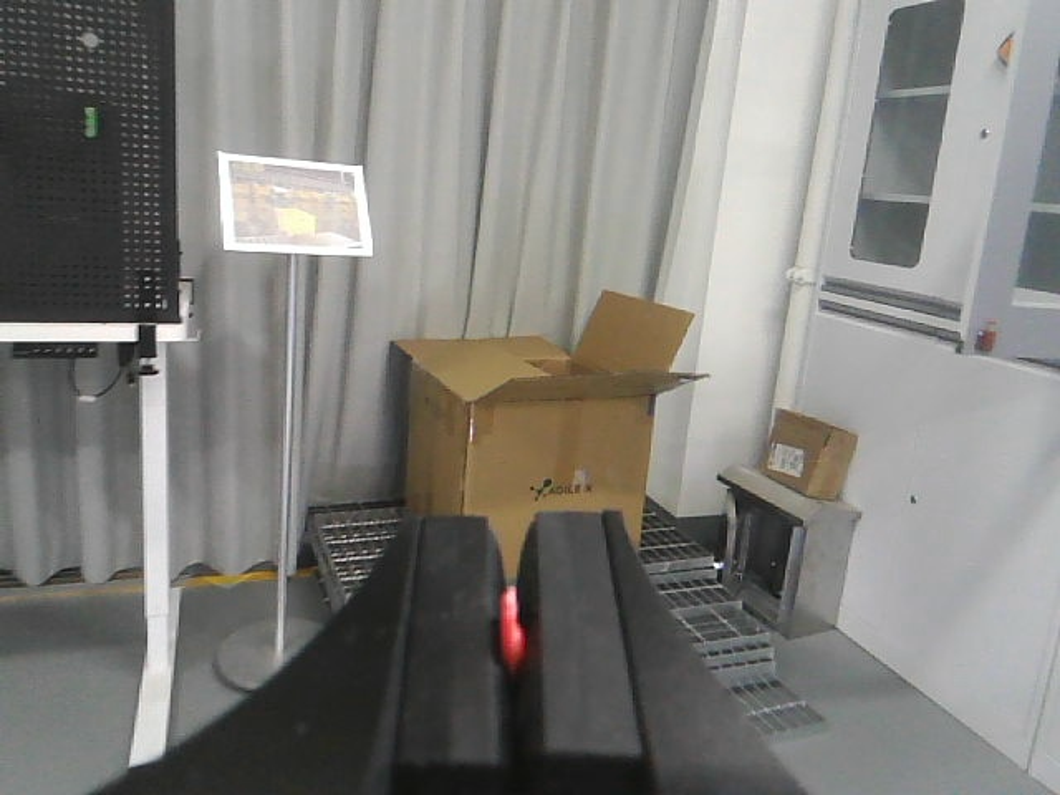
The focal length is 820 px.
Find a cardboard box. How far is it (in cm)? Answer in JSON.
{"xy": [530, 438], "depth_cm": 185.0}
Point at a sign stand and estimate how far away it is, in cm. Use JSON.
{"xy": [293, 202], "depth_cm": 163.7}
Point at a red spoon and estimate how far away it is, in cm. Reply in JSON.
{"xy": [510, 630], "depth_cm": 9.8}
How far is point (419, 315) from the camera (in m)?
2.355
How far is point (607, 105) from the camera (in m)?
2.318
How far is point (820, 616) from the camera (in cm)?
225.7
